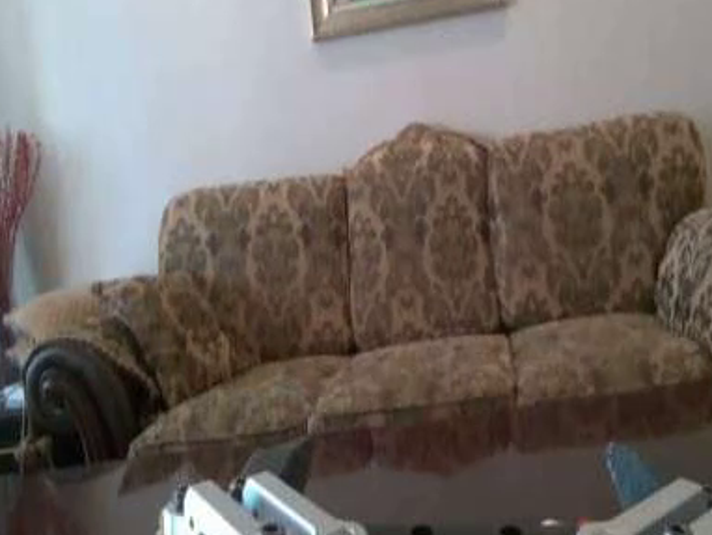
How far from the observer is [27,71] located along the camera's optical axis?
2.802m

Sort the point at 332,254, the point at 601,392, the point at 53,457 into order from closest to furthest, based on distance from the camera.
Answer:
the point at 601,392
the point at 53,457
the point at 332,254

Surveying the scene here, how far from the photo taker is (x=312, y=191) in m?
2.320

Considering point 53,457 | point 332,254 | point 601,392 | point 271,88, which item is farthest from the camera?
point 271,88

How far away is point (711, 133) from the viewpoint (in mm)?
2219

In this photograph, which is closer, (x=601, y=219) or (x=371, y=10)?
(x=601, y=219)

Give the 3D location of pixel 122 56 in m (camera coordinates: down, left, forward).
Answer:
(-0.681, 0.992, 2.708)

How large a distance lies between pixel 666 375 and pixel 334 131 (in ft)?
5.059

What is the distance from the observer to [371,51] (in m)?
2.502

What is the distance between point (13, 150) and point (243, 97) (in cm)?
102.6

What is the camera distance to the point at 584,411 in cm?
110.6

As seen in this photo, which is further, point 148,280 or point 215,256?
point 215,256

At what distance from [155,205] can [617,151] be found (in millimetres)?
1910

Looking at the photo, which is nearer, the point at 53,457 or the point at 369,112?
the point at 53,457

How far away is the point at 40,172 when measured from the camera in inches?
111.20

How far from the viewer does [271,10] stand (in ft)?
8.412

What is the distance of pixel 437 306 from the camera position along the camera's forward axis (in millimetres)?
2148

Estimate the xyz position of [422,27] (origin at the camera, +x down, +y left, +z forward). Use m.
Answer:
(-0.739, -0.277, 2.452)

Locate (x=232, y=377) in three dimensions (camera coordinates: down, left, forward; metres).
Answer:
(0.274, 0.405, 2.082)

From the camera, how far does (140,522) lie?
102.8 cm

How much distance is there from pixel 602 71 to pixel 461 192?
713mm

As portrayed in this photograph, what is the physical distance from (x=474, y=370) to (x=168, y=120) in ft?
5.513

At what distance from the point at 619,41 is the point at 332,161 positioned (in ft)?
3.982
